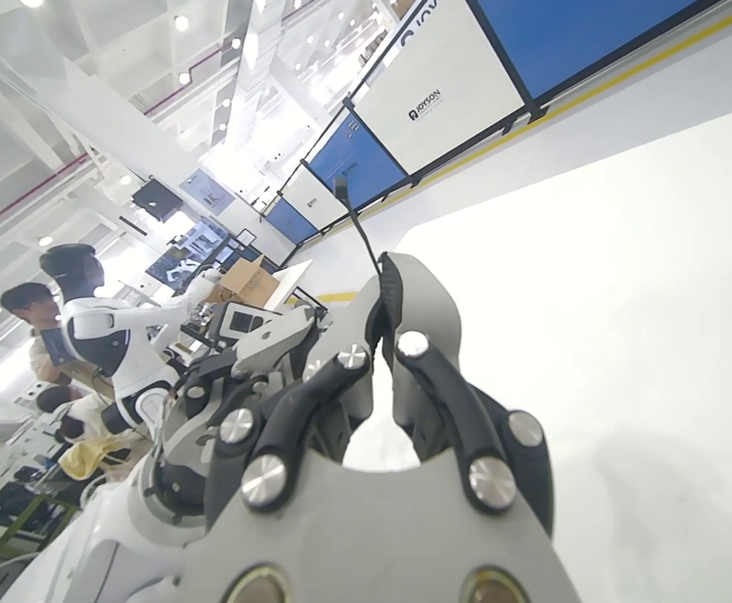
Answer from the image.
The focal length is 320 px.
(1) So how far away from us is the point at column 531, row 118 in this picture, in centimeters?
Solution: Roughly 194.8 cm from the viewpoint.
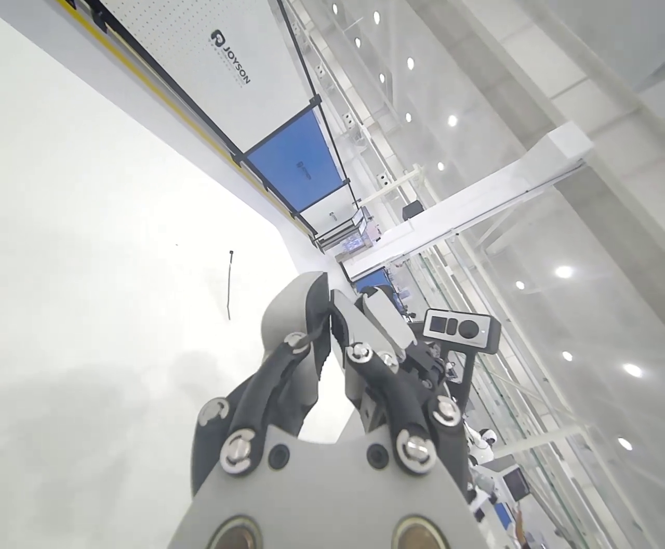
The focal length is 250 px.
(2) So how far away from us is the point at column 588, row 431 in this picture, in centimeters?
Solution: Roughly 340.1 cm from the viewpoint.
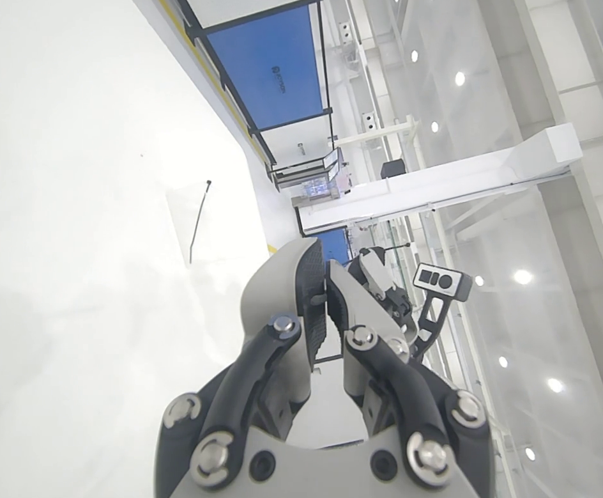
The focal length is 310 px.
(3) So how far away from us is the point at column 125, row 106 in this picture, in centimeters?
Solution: Roughly 31.4 cm from the viewpoint.
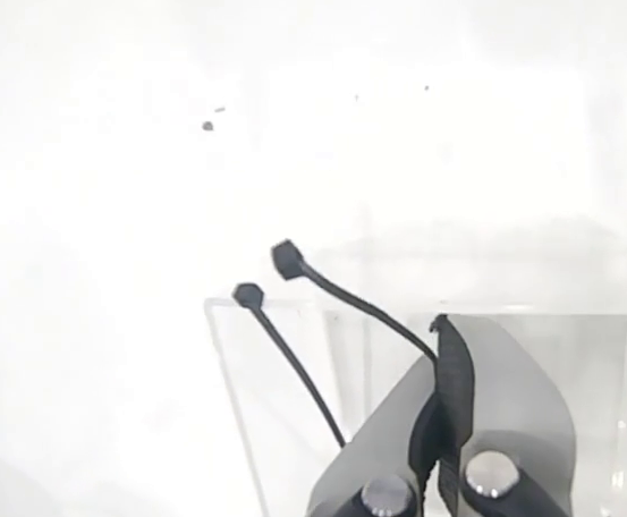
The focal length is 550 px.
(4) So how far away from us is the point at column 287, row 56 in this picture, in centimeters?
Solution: Roughly 13.4 cm from the viewpoint.
